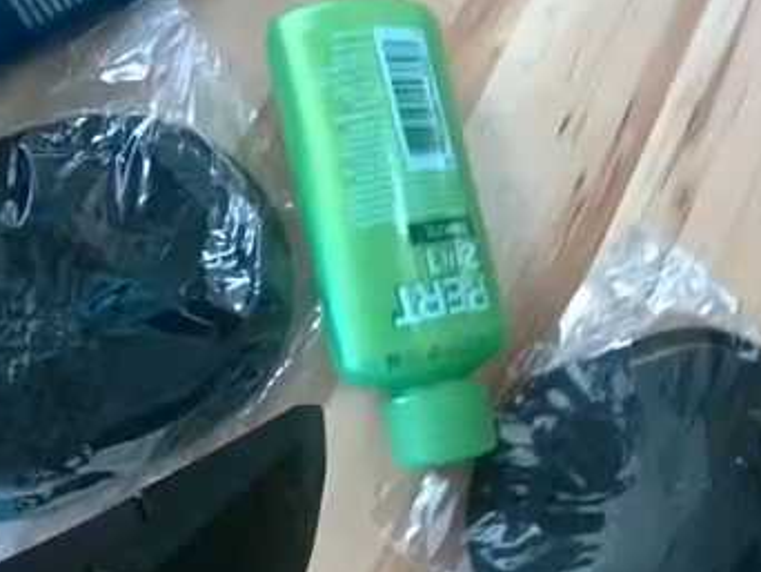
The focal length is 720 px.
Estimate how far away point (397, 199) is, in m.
0.14
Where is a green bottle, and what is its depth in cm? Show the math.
Location: (390, 217)
Opposite edges: (310, 249), (479, 212)
Span in the image = sqrt((479 - 310)^2 + (249 - 212)^2) = 173 px
Actual span: about 3.6 cm
Depth = focal length * actual span / span in the image = 720 * 3.6 / 173 = 15.0 cm
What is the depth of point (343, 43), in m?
0.14
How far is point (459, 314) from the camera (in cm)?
14.5
